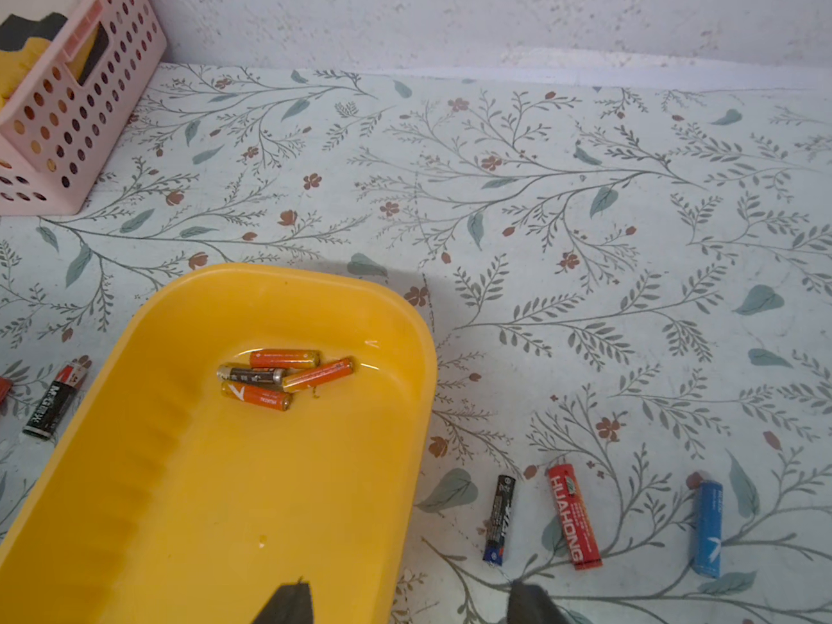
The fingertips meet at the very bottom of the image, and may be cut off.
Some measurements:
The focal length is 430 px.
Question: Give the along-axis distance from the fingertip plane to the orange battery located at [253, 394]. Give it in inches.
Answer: 6.5 inches

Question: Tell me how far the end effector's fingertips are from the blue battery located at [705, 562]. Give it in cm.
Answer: 18.2 centimeters

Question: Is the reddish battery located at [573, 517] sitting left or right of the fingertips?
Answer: Right

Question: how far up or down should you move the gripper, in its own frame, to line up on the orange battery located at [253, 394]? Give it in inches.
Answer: 1.7 inches down

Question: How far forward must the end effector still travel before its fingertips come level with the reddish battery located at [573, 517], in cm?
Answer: 10.0 centimeters

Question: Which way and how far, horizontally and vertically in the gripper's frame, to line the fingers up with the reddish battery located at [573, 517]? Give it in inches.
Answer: 3.2 inches right / 2.8 inches down

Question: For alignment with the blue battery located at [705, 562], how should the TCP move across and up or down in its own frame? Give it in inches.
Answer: 5.5 inches right / 3.2 inches down

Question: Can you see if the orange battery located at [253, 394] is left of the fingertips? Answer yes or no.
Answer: Yes

